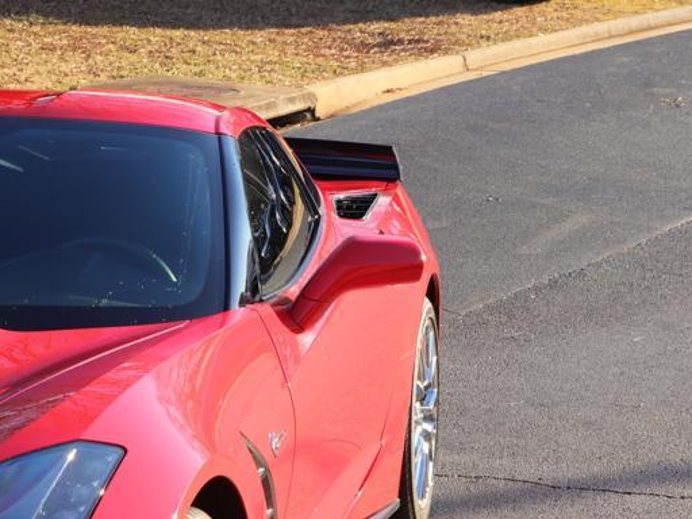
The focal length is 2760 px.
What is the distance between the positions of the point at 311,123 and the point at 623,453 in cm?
1170

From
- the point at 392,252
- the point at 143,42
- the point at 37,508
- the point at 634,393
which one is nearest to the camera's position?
the point at 37,508

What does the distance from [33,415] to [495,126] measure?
56.8 feet

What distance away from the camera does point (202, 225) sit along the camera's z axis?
740 cm

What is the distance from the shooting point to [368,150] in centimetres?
1082

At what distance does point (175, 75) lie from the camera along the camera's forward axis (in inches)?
975

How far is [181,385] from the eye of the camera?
5.92m

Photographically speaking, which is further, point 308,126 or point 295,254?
point 308,126

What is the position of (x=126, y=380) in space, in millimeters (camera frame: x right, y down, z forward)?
(-459, 253, 5774)

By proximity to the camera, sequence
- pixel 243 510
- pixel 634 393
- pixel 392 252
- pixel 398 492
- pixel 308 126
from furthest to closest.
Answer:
pixel 308 126, pixel 634 393, pixel 398 492, pixel 392 252, pixel 243 510

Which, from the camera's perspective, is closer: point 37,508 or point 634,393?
point 37,508

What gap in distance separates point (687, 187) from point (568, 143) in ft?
6.89

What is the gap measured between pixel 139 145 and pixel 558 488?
3320 millimetres

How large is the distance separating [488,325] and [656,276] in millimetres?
2065

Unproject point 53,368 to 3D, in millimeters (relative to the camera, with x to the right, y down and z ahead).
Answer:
(-646, 240, 6102)

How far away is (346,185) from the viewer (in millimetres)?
10319

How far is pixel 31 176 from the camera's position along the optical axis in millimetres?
7727

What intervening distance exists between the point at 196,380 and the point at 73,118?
2155 mm

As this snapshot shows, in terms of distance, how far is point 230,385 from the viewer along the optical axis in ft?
20.4

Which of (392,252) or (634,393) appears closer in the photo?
(392,252)

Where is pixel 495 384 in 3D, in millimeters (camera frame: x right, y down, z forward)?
(690, 578, 12753)

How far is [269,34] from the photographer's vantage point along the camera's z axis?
2910cm

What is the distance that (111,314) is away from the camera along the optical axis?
22.4ft
